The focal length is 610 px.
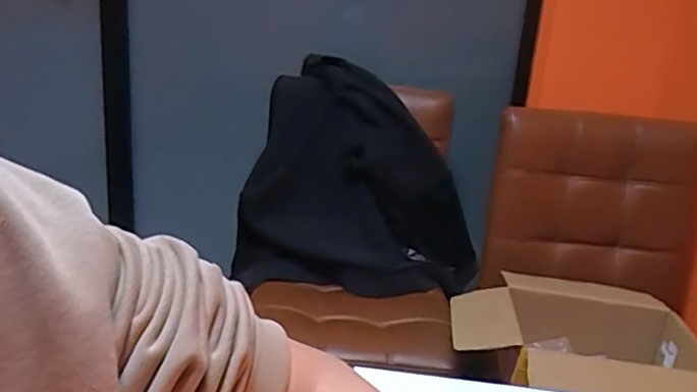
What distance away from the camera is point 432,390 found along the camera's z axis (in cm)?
49.0

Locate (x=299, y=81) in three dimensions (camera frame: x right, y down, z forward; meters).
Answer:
(-0.116, -0.269, 1.428)

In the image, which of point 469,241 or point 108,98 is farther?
point 108,98

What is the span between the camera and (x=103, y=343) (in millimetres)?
251

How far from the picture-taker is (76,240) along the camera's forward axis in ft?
0.849

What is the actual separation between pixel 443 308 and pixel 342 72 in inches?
22.55

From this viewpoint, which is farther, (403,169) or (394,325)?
(403,169)

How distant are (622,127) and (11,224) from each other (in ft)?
3.952

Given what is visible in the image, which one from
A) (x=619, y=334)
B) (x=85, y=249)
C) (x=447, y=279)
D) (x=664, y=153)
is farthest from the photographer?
(x=447, y=279)

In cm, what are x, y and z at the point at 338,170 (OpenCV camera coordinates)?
(-2.2, -5.7, 139.0)

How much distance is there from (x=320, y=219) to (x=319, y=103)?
269 millimetres

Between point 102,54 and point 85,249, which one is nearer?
point 85,249

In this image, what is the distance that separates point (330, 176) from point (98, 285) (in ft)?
3.770

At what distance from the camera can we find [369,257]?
1.368 metres

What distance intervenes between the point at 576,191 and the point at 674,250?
22.1 cm

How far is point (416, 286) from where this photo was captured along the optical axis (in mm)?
1331

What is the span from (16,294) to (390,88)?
1.223 m

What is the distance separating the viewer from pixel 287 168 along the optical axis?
1431mm

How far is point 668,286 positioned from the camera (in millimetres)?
1214

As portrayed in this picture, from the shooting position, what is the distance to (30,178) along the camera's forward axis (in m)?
0.268

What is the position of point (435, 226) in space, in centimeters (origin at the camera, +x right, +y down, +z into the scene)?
(19.4, 6.7, 135.5)

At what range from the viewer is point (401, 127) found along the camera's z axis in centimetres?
139.6

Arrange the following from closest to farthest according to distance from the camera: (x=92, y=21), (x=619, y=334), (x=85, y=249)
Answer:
(x=85, y=249) → (x=619, y=334) → (x=92, y=21)
